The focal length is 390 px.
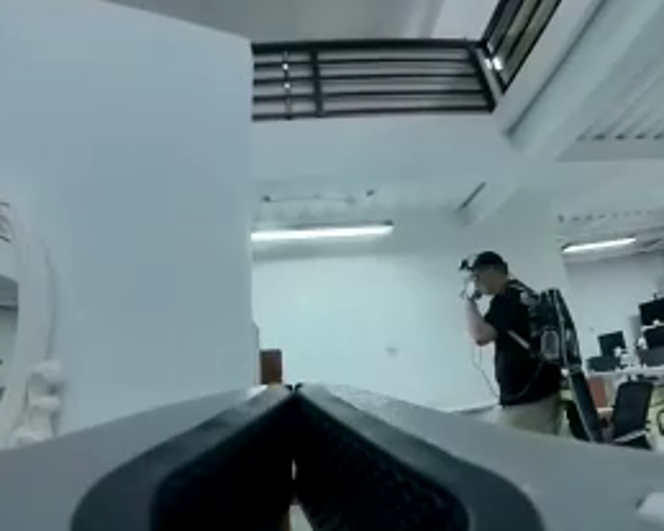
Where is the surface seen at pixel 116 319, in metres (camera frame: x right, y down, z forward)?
(-0.450, 0.127, 0.760)

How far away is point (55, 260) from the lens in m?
0.77

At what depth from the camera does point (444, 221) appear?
4.08m

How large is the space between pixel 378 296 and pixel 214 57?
308.3 centimetres

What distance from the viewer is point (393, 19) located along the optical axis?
16.624ft

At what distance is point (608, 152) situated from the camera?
2872mm

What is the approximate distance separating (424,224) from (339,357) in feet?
5.29

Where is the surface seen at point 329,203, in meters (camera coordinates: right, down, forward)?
(-0.021, -0.571, 3.588)

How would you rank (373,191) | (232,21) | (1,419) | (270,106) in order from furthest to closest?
(232,21) > (373,191) > (270,106) > (1,419)

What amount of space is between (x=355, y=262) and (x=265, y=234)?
0.97 meters

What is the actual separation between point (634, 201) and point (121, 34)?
6.02 meters

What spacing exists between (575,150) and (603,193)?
1.88 meters

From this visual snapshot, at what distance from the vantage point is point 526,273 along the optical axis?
4.09 metres

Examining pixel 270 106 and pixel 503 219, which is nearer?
pixel 270 106

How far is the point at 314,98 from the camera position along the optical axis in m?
2.87

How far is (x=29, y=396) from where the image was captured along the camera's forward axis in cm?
64.0

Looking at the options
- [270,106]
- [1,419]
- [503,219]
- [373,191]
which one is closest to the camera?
[1,419]

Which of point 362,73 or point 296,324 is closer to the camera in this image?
point 362,73

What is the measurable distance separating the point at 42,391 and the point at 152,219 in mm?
437

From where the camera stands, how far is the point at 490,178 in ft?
9.97

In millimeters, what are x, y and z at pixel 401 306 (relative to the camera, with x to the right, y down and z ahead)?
(673, 407, 3821)

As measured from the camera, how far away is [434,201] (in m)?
3.76

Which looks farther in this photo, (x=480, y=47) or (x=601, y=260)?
(x=601, y=260)
